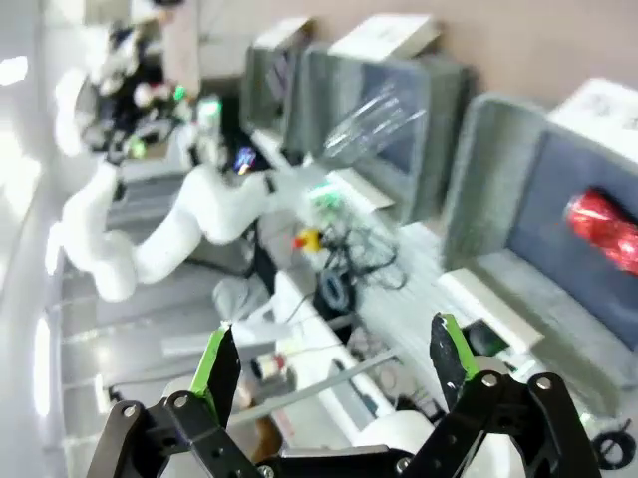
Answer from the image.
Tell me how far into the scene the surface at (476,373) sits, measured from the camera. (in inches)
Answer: That's 3.9 inches.
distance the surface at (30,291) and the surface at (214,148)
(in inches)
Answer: They're about 96.6 inches apart.
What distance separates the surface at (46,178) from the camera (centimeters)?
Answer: Somewhere near 368.1 centimeters.
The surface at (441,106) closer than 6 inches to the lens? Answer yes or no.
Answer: no
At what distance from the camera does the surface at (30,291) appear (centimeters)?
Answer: 263.1 centimeters.
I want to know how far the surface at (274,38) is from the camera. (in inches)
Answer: Close to 27.3 inches.
